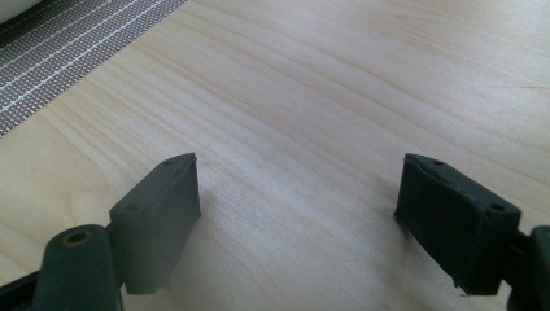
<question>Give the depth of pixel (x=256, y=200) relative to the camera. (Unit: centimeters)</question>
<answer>approximately 10.6 cm</answer>
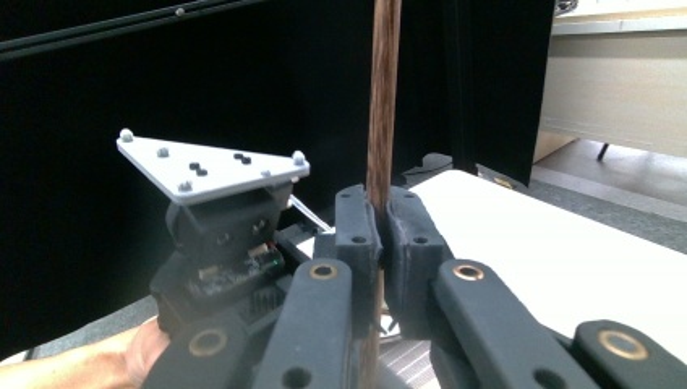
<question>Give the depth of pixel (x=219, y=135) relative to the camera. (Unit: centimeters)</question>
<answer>approximately 120.2 cm</answer>
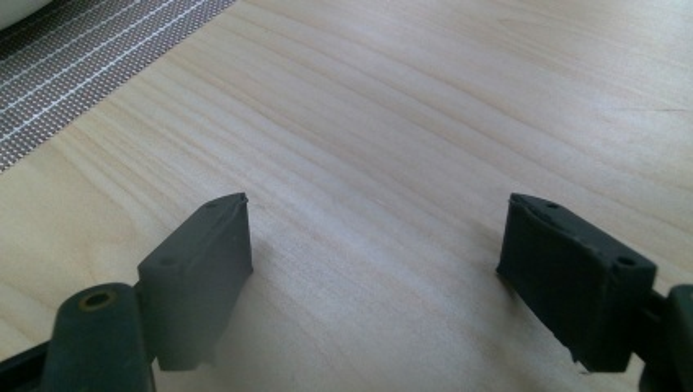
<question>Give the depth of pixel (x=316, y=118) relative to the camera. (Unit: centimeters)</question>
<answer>approximately 13.1 cm</answer>
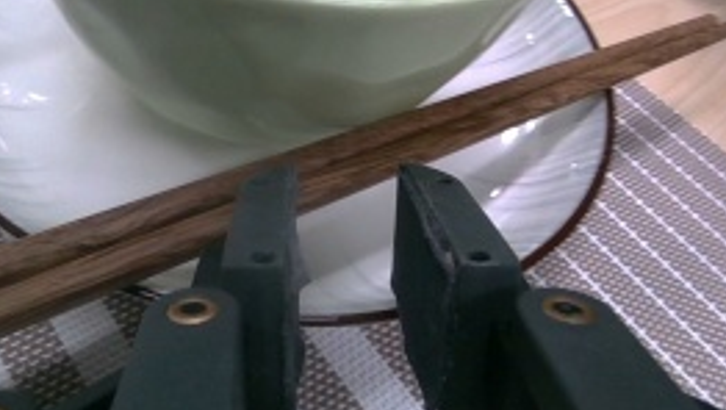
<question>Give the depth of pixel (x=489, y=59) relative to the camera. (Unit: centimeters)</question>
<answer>approximately 19.2 cm</answer>
